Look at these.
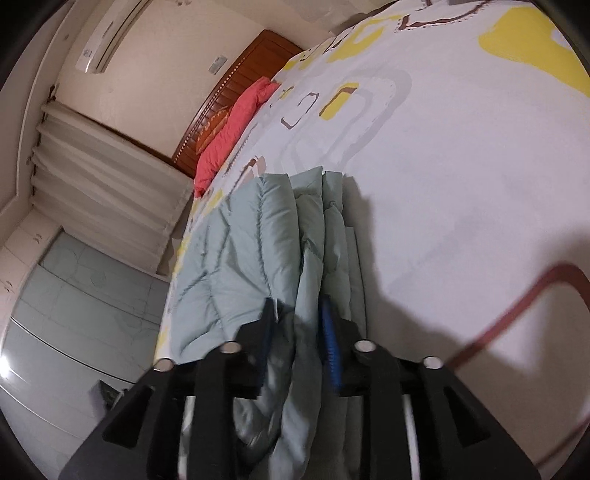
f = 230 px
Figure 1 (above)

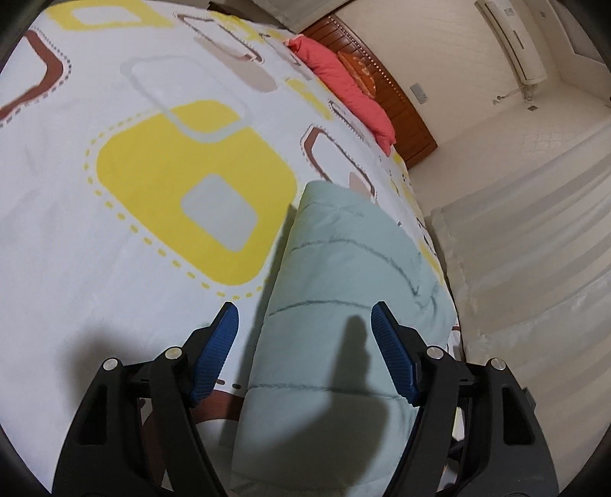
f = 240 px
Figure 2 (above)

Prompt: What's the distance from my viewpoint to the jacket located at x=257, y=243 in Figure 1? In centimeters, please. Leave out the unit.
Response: 14.4

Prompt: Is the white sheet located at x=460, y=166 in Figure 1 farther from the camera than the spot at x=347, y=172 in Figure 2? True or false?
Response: False.

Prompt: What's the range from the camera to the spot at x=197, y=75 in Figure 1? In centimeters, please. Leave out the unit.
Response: 125.7

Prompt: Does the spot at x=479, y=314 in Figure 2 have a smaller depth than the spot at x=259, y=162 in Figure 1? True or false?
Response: False.

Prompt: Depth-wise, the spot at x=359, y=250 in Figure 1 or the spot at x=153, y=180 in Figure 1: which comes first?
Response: spot at x=359, y=250 in Figure 1

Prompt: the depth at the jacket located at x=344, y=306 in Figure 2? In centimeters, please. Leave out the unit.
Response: 14.2

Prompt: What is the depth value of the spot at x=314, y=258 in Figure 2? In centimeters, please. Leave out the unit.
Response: 16.9

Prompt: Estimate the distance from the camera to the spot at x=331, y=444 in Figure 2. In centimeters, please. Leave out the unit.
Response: 8.7

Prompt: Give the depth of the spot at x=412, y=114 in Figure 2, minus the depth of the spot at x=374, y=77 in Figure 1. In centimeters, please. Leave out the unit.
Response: 122.6

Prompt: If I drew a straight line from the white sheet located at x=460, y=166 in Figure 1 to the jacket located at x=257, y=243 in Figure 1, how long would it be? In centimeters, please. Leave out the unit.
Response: 14.5

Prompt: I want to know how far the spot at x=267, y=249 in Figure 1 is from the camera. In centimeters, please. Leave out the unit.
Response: 13.4

